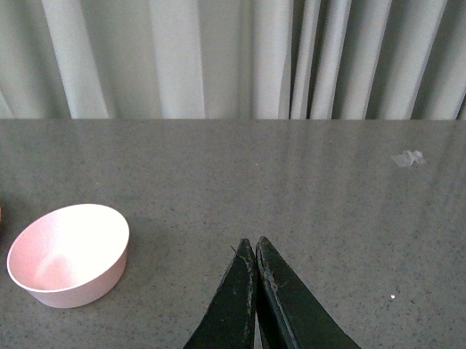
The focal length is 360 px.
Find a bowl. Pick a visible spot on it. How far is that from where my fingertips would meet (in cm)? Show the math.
Where the fingertips would meet: pixel (253, 247), depth: about 10.0 cm
Bowl: pixel (68, 257), depth: about 39.6 cm
Ahead = object depth - fingertip depth = 39.6 - 10.0 = 29.6 cm
Right of the fingertips: about -18.5 cm
Down from the fingertips: about 7.8 cm
Distance = sqrt(ahead^2 + right^2 + down^2) = sqrt(29.6^2 + (-18.5)^2 + 7.8^2) = 35.8 cm
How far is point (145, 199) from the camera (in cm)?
49.1
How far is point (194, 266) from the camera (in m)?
0.393
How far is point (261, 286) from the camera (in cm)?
8.4
